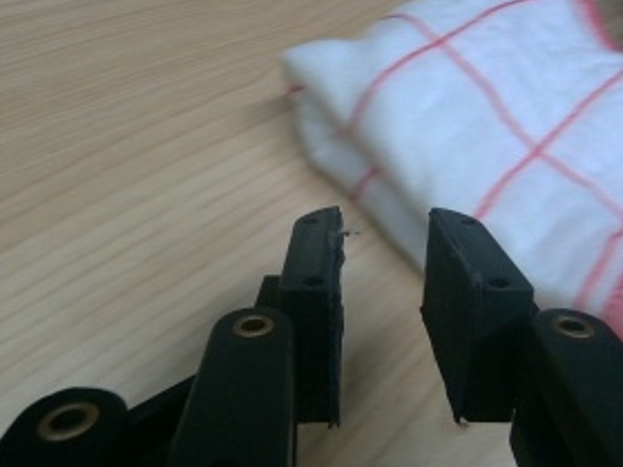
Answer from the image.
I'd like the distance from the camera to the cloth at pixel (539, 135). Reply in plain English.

Roughly 0.146 meters from the viewpoint.

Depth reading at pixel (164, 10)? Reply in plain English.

0.201 meters, roughly.

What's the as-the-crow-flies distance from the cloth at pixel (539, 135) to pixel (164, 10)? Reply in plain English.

roughly 0.154 meters

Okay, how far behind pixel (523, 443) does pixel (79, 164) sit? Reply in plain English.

Approximately 0.082 meters.

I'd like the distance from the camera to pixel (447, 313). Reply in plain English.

Estimated at 0.084 meters.

